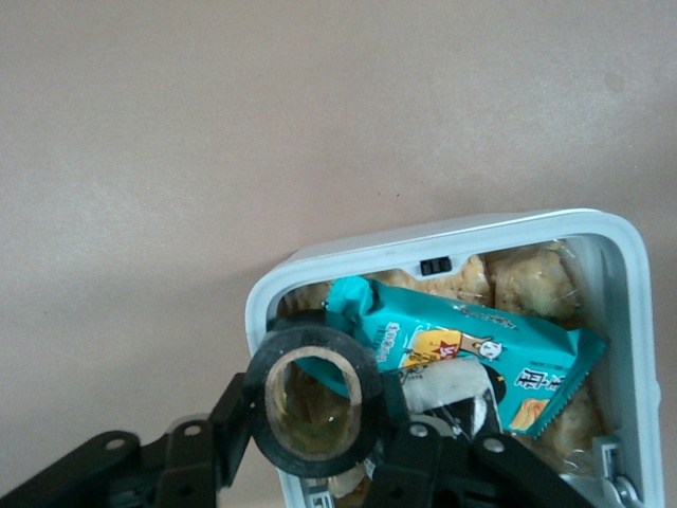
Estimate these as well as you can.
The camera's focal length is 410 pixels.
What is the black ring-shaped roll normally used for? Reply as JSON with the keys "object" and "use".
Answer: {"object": "roll of black tape", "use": "sticking, sealing or wrapping things"}
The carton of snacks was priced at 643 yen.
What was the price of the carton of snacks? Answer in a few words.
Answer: 643 yen
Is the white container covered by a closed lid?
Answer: No, it's open.
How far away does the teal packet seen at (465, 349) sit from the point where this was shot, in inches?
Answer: 6.4
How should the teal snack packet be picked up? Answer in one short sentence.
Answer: Grip it gently so the food inside isn't crushed.
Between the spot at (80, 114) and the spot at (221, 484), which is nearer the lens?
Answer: spot at (221, 484)
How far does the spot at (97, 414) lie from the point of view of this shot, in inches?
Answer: 11.1
